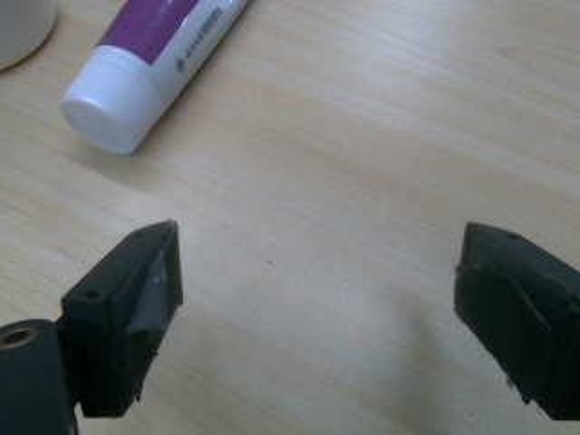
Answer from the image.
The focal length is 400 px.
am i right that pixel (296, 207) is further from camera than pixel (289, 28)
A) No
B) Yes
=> A
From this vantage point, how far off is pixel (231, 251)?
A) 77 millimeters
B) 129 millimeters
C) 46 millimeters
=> B
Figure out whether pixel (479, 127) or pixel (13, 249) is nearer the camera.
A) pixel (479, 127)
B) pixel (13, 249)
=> B
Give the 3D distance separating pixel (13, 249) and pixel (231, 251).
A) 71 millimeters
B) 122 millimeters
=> A
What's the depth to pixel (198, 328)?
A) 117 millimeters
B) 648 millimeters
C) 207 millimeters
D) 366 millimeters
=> A
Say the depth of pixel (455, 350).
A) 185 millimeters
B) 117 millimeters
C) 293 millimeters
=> B
